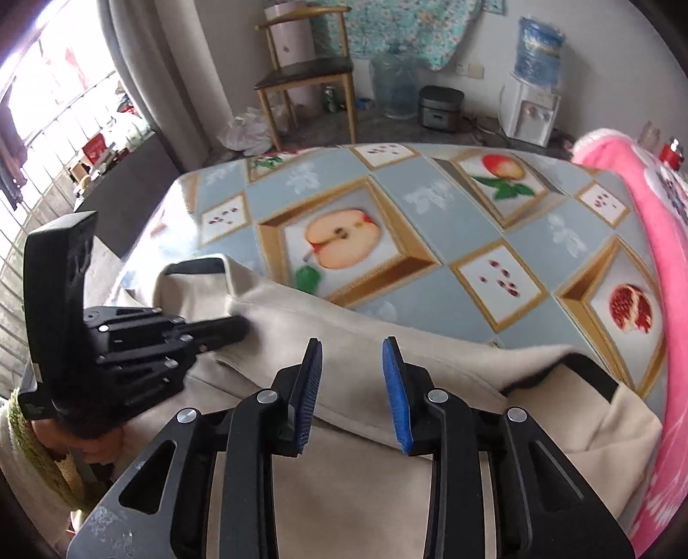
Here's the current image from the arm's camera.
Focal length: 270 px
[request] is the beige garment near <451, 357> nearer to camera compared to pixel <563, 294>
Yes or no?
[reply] yes
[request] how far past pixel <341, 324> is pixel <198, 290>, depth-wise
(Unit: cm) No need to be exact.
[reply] 5
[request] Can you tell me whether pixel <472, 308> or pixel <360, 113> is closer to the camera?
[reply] pixel <472, 308>
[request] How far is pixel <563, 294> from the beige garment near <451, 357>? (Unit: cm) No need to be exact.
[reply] 13
